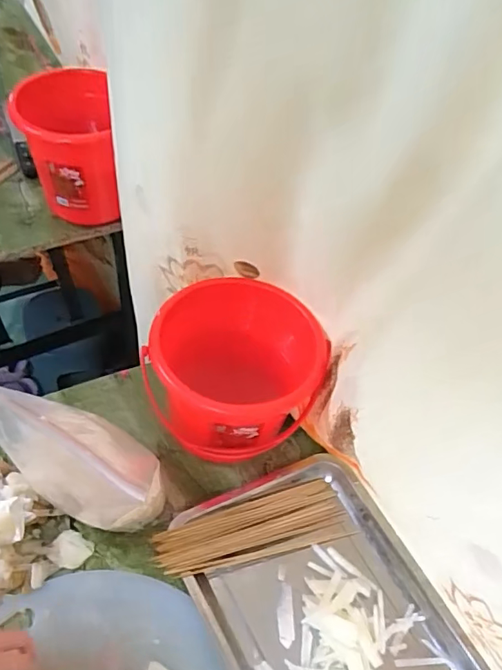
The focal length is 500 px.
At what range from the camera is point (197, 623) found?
19.83 inches

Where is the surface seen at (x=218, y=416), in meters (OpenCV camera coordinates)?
(-0.038, 0.097, 0.547)

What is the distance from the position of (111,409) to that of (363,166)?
0.44 meters

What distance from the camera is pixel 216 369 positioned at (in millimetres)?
718

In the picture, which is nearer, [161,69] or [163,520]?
[163,520]

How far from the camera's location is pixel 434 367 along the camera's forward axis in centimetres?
45.2

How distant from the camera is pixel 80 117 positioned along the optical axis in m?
1.00

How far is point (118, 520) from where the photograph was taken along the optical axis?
0.48 metres

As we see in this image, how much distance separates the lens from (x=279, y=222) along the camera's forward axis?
586 mm

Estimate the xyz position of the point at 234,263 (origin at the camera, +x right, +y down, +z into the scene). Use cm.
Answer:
(-2.5, -7.2, 65.3)

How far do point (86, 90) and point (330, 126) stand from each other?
628mm

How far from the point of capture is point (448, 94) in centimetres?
40.6

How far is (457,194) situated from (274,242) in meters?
0.24

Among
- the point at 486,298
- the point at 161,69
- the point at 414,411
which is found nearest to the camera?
the point at 486,298

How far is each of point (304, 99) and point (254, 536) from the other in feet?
1.46

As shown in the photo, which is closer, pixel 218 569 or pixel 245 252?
pixel 218 569

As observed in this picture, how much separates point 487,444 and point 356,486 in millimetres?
248

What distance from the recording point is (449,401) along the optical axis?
449mm

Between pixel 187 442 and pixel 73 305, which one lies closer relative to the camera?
pixel 187 442

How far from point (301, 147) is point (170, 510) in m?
0.41

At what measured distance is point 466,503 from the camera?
436mm

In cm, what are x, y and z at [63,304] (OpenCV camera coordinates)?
(-60.0, -6.8, 160.8)

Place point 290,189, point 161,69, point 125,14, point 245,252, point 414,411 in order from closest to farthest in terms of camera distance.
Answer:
1. point 414,411
2. point 290,189
3. point 245,252
4. point 125,14
5. point 161,69
